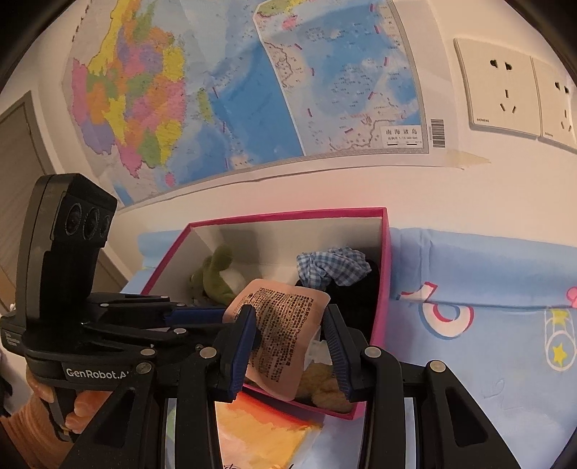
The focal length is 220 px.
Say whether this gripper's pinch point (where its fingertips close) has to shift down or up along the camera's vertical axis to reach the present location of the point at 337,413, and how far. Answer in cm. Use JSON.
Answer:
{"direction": "down", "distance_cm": 5.1}

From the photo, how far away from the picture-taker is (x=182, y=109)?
0.763 ft

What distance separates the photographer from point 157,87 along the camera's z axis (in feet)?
0.699

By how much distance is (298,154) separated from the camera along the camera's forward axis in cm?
23.0

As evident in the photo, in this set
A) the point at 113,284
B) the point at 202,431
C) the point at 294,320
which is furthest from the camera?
the point at 113,284

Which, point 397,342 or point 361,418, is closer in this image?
point 361,418

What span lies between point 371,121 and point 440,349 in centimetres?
23.2

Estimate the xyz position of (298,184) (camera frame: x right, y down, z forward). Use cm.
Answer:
(1.0, -8.4, 26.2)

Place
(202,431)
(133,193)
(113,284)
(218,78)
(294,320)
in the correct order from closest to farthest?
(202,431) → (294,320) → (218,78) → (133,193) → (113,284)

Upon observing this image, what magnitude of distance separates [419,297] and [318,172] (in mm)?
183

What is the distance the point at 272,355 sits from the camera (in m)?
0.126

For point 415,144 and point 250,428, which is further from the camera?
point 415,144

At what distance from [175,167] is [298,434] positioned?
1.315 ft

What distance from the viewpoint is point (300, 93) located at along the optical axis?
0.578 ft

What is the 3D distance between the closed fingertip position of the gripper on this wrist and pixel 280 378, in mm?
41

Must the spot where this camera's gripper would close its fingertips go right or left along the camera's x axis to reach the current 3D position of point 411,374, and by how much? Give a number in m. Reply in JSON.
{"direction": "right", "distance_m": 0.044}

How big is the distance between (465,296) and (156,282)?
1.296ft

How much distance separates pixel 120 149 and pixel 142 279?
32.3 cm

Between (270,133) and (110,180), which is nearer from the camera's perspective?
(270,133)

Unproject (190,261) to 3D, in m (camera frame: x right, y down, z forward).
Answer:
(-0.155, 0.012, 0.320)

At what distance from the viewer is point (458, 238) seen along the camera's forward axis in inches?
7.54

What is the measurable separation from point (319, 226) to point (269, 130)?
4.80 inches

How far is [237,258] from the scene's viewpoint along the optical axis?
1.116ft

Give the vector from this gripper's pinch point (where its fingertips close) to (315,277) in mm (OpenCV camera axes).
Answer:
(22, -15, 70)

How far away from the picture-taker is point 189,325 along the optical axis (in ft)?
0.358

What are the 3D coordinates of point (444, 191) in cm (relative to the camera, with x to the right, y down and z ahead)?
(15.7, -6.4, 18.1)

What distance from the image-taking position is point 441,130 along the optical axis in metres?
0.142
